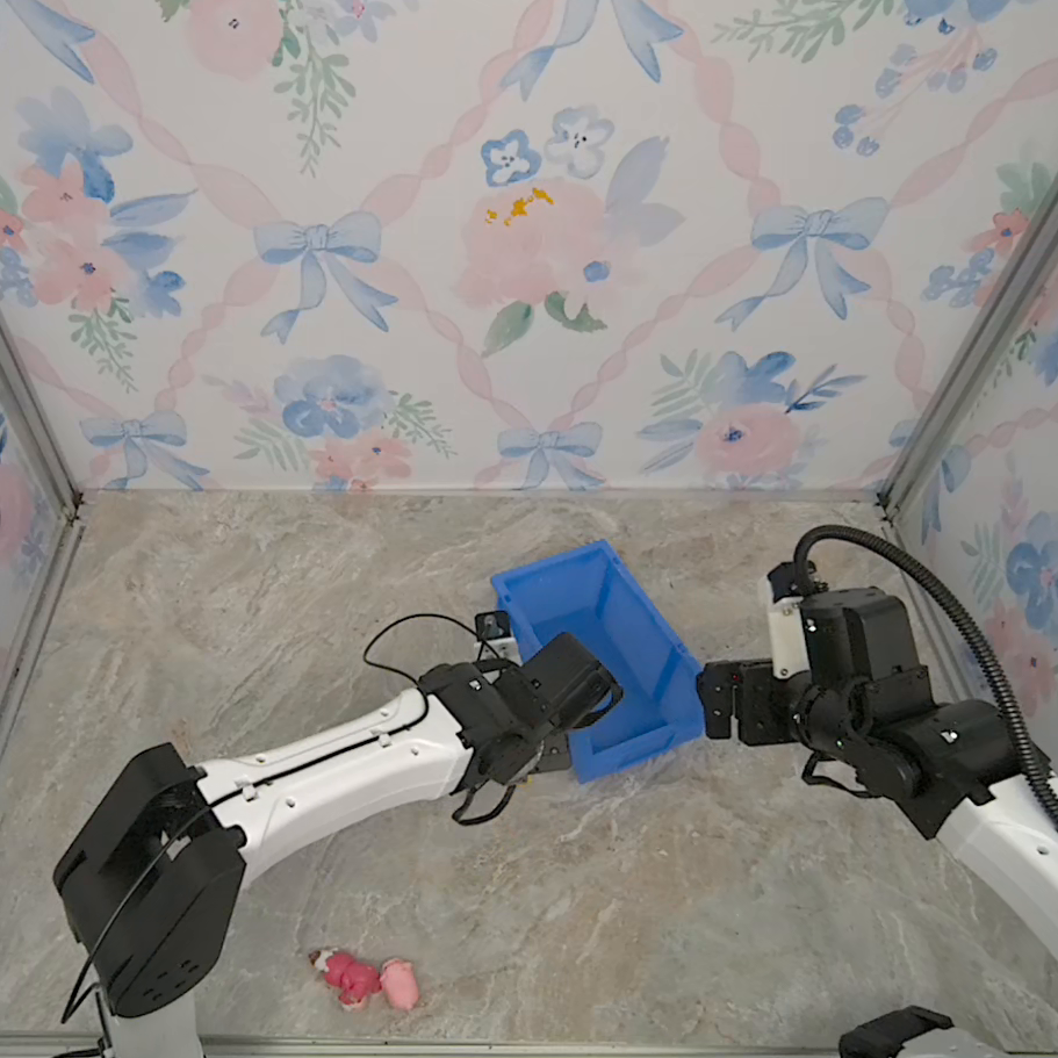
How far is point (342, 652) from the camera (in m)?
1.065
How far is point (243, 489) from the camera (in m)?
1.237
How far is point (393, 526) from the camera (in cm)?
119.4
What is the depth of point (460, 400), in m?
1.141
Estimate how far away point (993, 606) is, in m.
1.060
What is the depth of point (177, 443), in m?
1.194
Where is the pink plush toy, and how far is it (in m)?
(353, 981), 0.793 m
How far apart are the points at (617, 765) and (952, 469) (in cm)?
63.8
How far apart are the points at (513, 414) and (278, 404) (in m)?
0.313
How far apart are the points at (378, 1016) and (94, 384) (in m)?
0.823
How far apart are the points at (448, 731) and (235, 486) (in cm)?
77.3
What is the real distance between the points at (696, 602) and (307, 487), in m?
0.561
